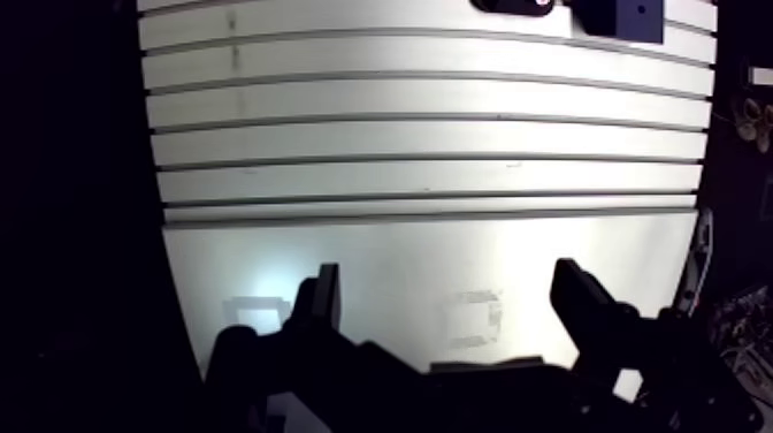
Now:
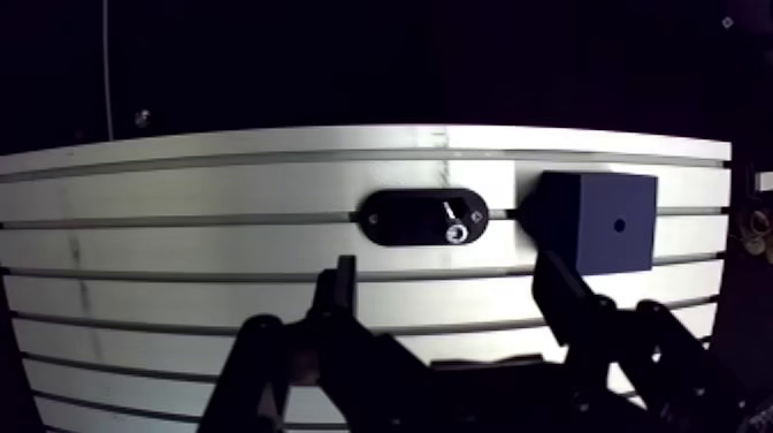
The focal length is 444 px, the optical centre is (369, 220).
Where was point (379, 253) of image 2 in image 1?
[481, 17]
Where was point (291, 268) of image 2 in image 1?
[420, 24]
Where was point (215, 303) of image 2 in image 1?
[359, 51]
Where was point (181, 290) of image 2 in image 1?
[330, 43]
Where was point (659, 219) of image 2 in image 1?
[666, 25]
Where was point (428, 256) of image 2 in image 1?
[514, 22]
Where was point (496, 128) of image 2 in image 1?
out of view
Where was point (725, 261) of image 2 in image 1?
[715, 75]
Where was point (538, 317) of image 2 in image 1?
[587, 78]
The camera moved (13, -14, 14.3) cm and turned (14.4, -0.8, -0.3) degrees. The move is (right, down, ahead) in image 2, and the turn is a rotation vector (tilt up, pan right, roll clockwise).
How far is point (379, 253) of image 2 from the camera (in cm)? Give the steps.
Same point in image 1: (481, 17)
Lens distortion: too large to triangulate
Estimated depth ≈ 36.2 cm
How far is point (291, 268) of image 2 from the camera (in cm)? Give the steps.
Same point in image 1: (420, 24)
Lens distortion: too large to triangulate
Estimated depth ≈ 36.2 cm
